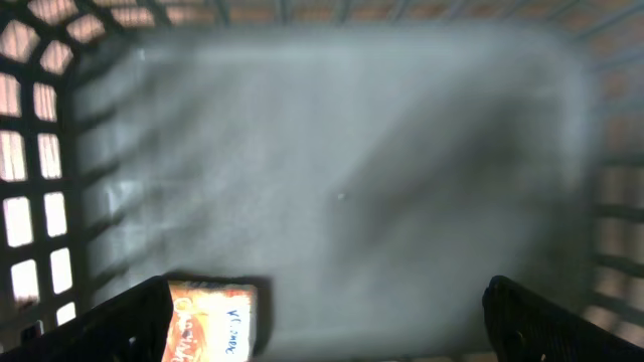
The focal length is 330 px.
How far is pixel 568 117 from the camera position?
23.6cm

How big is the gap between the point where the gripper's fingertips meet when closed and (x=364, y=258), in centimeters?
14.3

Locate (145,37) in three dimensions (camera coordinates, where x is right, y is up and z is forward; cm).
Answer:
(-11.8, 9.4, 21.2)

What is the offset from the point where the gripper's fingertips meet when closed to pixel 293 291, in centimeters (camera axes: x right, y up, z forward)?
(-2.2, -4.4, 13.6)

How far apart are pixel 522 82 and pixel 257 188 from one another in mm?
204

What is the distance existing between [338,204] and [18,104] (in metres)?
0.200

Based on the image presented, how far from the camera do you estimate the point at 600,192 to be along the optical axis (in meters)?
0.231

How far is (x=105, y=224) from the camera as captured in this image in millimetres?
223

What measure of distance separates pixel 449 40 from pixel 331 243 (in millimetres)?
165

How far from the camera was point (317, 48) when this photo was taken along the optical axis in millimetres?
222

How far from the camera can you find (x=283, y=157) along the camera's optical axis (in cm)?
22.7

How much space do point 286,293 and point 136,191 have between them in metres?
0.126

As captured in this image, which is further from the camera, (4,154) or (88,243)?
(88,243)

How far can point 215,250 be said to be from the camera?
0.229m

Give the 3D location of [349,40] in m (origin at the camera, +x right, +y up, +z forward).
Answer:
(0.017, 0.096, 0.222)

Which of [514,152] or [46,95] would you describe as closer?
[46,95]

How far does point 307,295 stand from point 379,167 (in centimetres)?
10.4

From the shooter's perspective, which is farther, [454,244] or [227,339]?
[454,244]

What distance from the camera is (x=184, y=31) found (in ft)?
0.694

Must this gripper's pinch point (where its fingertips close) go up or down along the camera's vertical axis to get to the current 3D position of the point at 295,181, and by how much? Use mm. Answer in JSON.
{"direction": "up", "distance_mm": 34}

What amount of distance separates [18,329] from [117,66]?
16.5 centimetres

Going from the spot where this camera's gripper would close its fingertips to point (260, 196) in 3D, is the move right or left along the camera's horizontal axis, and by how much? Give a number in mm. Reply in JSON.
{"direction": "left", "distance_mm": 44}

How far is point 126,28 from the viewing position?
204mm

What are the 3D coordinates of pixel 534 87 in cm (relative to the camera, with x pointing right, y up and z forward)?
(15.1, 6.8, 23.4)

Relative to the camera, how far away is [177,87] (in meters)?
0.220
